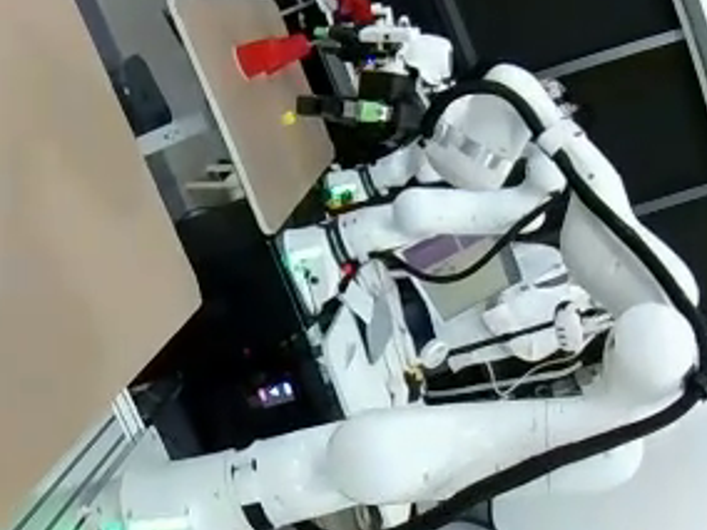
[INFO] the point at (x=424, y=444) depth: 39.4 inches.
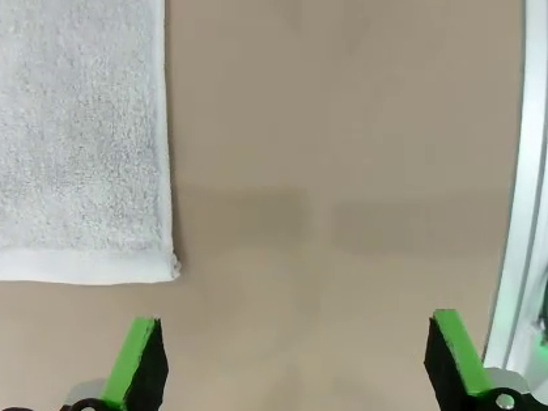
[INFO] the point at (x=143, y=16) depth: 8.1 inches.
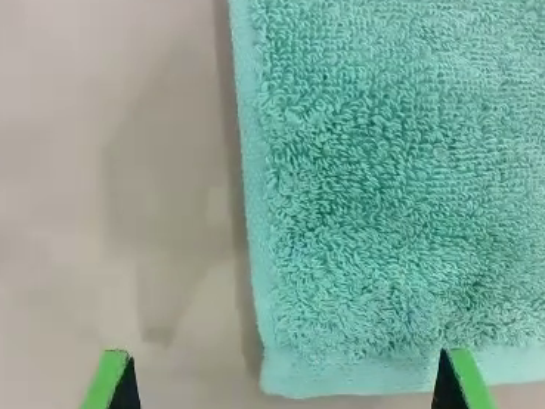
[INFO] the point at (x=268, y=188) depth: 5.6 inches.
